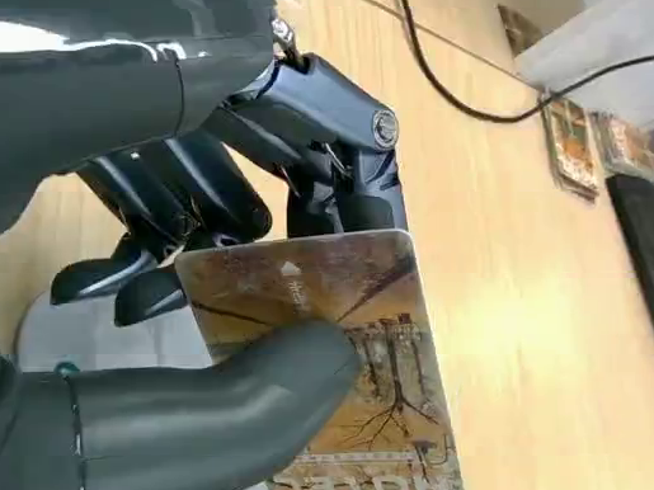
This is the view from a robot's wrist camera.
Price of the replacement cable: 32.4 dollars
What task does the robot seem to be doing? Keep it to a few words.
Gripping a card

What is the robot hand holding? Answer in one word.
Card

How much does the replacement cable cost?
The replacement cable costs 32.4 dollars.

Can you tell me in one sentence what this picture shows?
A dark robotic hand grips a card with a picture of bare trees on it above a light wooden surface, with a black cable and a few blurry items in the background.

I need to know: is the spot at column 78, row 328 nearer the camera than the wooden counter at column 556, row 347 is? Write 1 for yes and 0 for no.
1

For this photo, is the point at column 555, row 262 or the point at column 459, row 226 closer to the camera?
The point at column 459, row 226

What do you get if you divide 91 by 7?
Dividing 91 by 7 gives 13.

